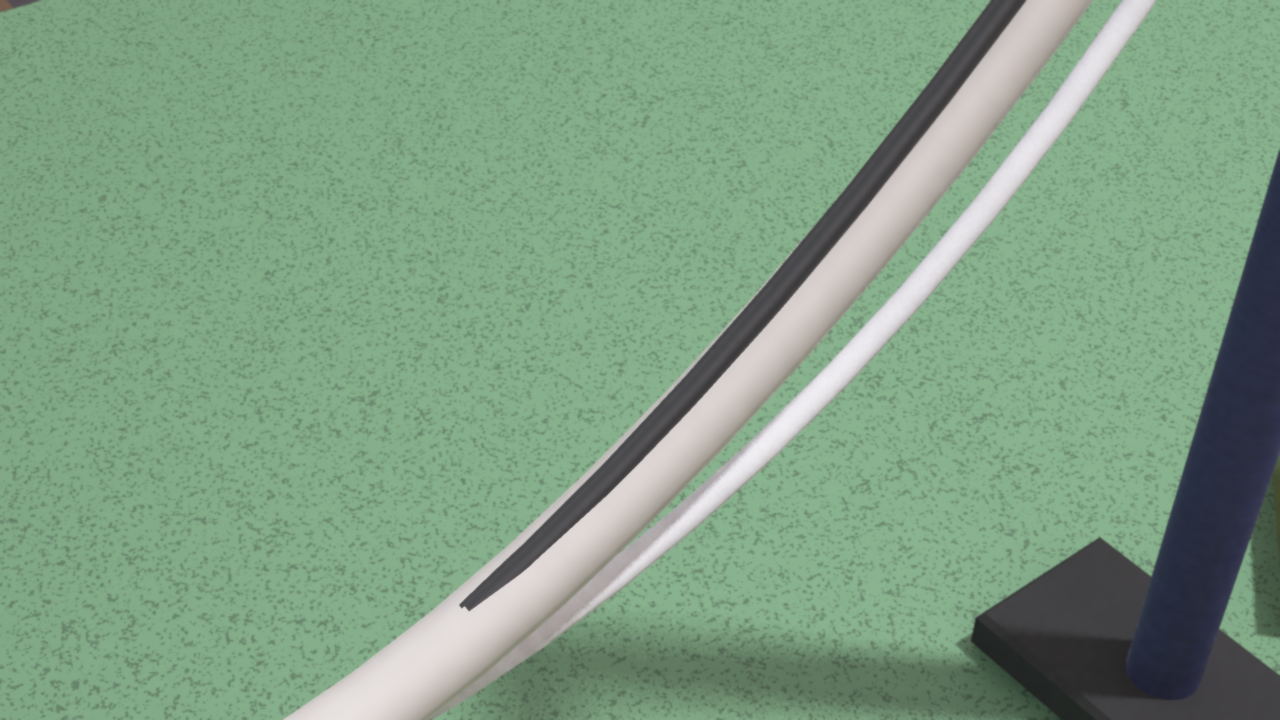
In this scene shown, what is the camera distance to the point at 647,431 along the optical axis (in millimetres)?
301

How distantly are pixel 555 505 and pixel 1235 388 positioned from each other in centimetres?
21.5

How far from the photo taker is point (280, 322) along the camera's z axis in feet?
2.177

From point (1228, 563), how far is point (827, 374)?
0.672 feet

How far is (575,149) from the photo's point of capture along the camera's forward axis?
75.1 cm

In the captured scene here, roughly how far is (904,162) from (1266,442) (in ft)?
0.642

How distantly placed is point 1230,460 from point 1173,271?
25.0 cm

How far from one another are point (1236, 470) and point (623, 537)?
0.221 m

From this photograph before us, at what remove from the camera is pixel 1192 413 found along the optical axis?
635 millimetres

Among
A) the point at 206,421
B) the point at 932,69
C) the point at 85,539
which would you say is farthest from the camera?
the point at 932,69

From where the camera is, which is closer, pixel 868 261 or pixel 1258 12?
pixel 868 261

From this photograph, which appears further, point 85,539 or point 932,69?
point 932,69

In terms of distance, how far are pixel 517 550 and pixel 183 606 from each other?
29.0 cm

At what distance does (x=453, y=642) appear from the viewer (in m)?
0.295

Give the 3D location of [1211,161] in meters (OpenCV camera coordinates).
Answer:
(0.236, -0.082, 0.753)

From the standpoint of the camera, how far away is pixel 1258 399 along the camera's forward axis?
1.461 ft

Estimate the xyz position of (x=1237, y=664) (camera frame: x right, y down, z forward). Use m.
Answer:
(0.174, 0.089, 0.531)

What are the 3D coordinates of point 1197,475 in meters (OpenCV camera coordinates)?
(0.144, 0.030, 0.470)

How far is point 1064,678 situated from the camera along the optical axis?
1.726 ft

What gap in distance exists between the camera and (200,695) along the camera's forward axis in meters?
0.534

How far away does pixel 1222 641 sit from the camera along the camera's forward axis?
1.764ft

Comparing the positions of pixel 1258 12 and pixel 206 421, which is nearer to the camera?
pixel 206 421

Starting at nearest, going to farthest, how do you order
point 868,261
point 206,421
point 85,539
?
point 868,261 → point 85,539 → point 206,421
